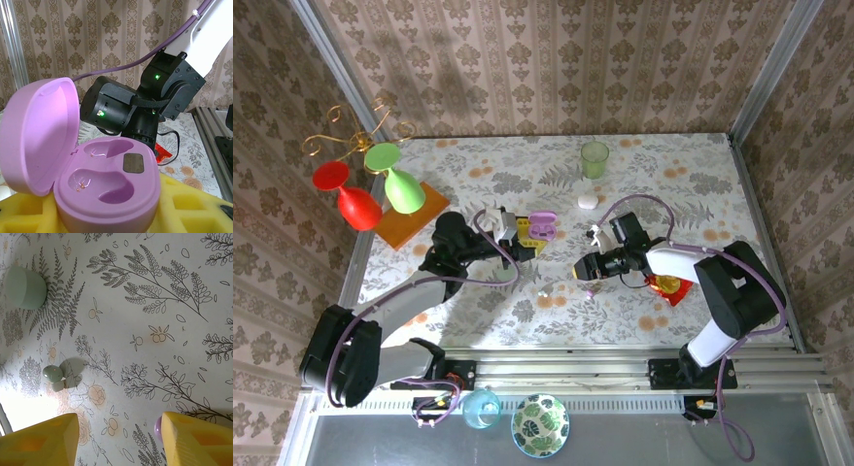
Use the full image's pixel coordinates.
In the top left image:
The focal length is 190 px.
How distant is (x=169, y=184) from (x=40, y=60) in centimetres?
80.8

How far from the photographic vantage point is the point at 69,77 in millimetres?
774

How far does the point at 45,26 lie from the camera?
697 mm

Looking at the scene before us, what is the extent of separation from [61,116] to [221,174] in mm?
444

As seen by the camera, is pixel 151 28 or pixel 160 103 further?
pixel 151 28

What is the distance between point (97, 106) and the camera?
245mm

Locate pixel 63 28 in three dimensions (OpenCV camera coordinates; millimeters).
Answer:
(-196, -327, 688)

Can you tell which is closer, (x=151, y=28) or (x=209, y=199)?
(x=209, y=199)

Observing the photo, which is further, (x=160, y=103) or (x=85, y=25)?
(x=85, y=25)

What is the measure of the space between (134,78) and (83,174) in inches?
26.78

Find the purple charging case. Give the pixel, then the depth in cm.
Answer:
(109,187), 7.3 cm

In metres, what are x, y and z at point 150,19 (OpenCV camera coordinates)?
(0.113, -0.322, 0.631)

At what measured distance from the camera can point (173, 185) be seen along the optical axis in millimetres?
76

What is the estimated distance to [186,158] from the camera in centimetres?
47.6

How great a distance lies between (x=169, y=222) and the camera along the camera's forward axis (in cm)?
5.6

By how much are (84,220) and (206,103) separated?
76.1cm

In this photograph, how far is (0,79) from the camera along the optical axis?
27.80 inches

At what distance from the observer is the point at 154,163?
3.21 inches
